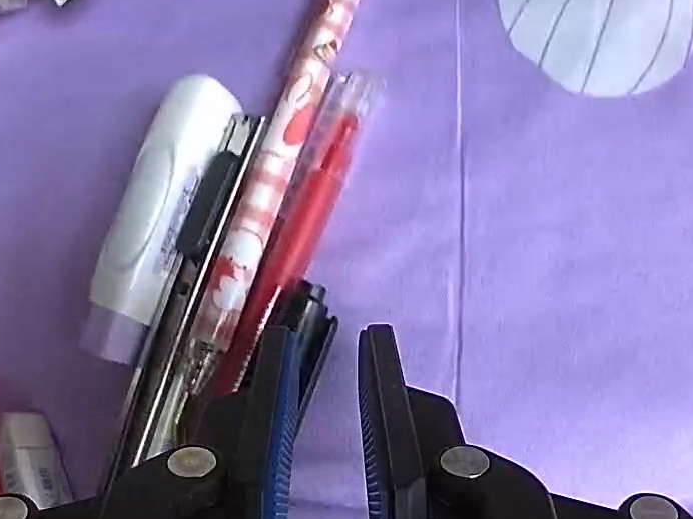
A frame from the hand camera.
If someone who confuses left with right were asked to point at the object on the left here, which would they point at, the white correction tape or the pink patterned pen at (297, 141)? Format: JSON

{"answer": "the pink patterned pen"}

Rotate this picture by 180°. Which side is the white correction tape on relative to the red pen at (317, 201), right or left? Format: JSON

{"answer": "right"}

